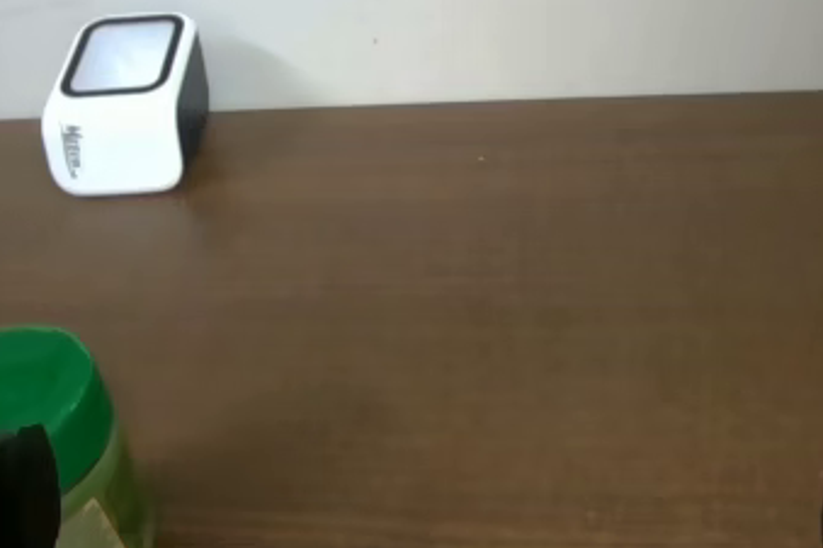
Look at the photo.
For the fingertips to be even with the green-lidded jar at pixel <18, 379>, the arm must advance 0.124 m.
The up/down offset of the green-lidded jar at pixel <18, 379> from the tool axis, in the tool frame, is 0.082 m down.
